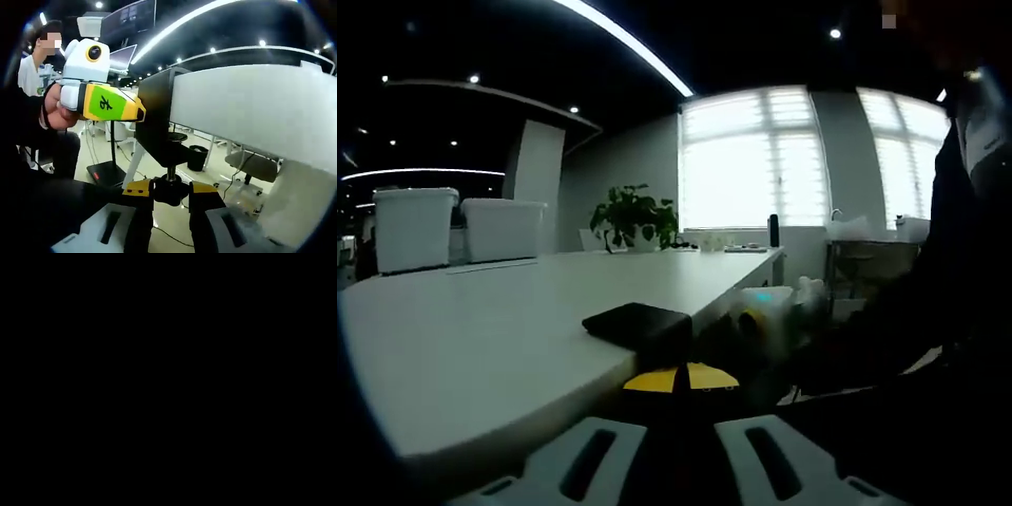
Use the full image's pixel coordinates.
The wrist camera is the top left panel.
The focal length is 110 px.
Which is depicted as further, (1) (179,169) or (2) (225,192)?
(1) (179,169)

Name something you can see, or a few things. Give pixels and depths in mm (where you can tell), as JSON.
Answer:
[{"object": "black stand", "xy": [108, 173], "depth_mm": 855}, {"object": "black knob", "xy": [169, 190], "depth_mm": 94}, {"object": "seated person", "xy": [31, 68]}, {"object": "fixture", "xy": [158, 124], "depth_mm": 63}]

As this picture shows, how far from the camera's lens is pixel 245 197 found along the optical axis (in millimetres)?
766

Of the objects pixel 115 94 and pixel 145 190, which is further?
pixel 145 190

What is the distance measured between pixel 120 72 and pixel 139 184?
0.699m

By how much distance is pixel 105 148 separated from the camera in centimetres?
157.3

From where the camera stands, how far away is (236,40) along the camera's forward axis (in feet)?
6.325

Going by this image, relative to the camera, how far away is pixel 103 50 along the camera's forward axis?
10.7cm

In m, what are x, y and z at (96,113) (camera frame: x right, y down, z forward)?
(-0.053, -0.010, 0.063)

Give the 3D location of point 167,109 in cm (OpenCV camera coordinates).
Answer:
(-0.3, -0.9, 5.5)

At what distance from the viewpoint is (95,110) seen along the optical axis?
0.062 meters

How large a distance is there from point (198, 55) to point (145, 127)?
4.183m

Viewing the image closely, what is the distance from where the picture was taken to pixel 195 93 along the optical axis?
0.044 meters

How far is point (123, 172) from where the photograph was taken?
943 millimetres

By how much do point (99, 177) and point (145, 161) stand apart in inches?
28.91

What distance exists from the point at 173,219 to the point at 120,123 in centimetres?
165.5

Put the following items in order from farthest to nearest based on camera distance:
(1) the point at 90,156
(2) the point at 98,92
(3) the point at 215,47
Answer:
(3) the point at 215,47 → (1) the point at 90,156 → (2) the point at 98,92

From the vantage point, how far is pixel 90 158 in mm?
1151
